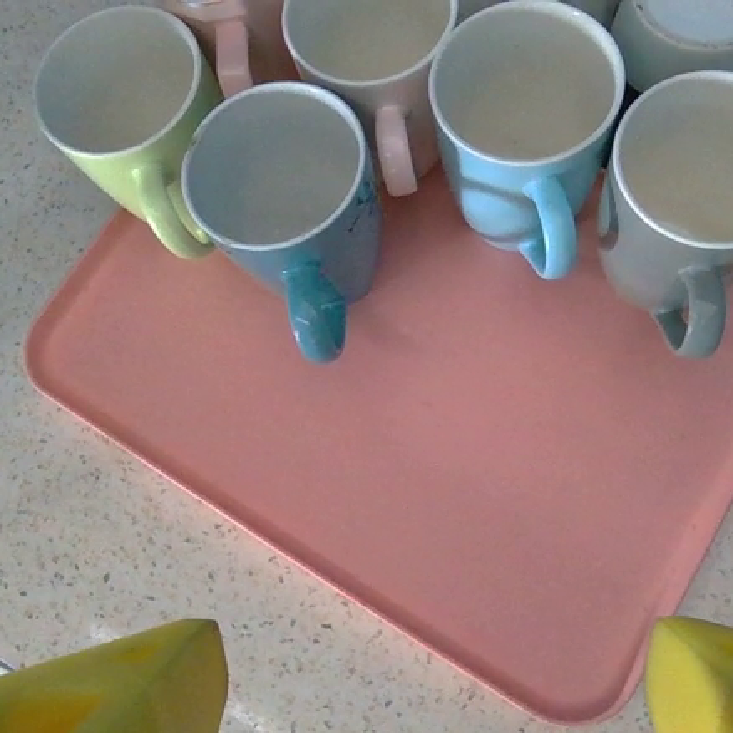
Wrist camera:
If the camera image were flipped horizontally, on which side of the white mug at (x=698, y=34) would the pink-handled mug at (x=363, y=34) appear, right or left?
Right.
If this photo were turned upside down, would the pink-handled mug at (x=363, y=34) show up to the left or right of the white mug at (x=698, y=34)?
Right.
